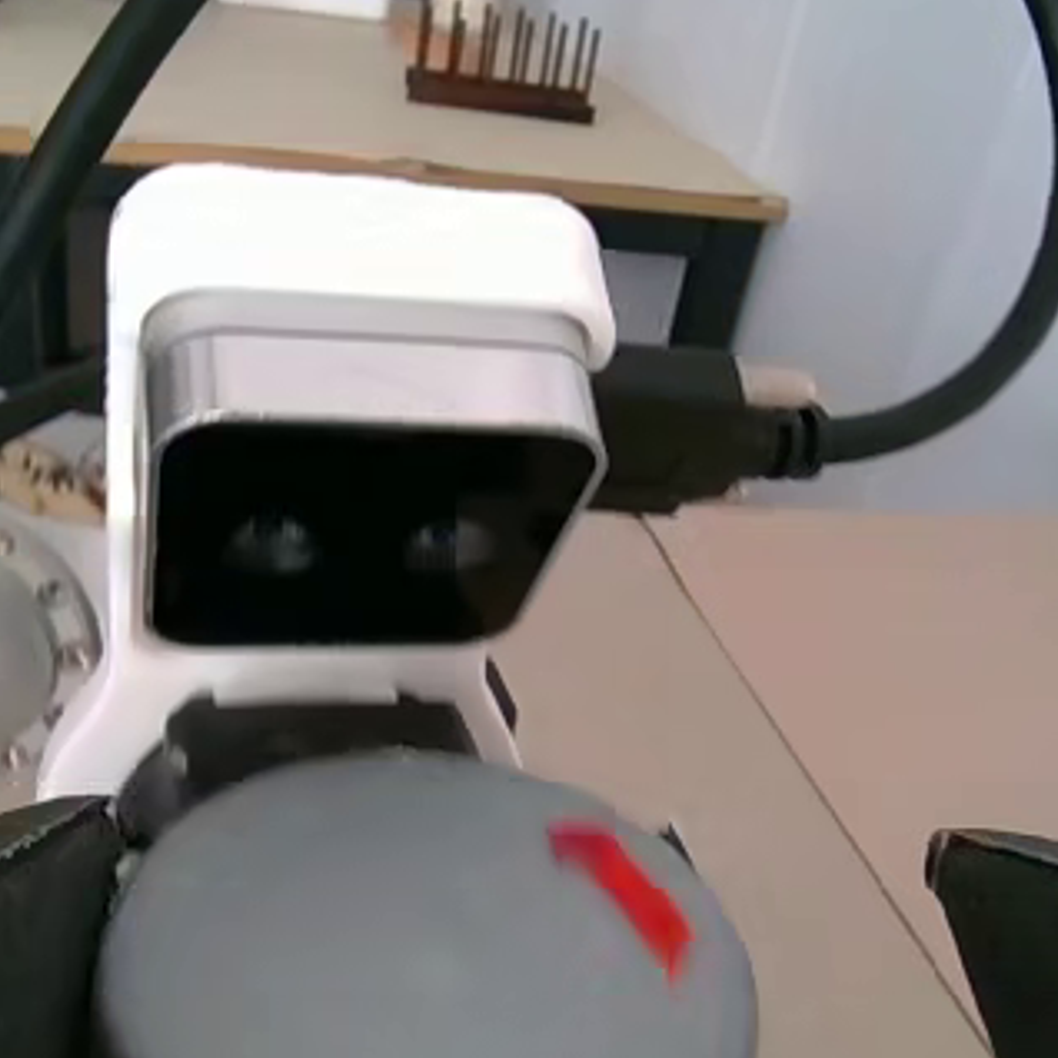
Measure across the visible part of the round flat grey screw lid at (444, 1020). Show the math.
True span ≈ 4.4 cm
Edges: (102, 999), (753, 1039)
Span in pixels = √((753 - 102)² + (1039 - 999)²) = 652 px
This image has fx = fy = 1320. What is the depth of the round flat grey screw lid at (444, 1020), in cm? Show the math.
Depth = focal length × true span / span in pixels = 1320 × 4.4 / 652 = 8.9 cm
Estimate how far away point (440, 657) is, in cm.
14.7
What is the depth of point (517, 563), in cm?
13.2
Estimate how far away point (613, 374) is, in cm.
14.0
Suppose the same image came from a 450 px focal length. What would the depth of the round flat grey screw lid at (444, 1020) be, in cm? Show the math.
Depth = focal length × true span / span in pixels = 450 × 4.4 / 652 = 3.0 cm
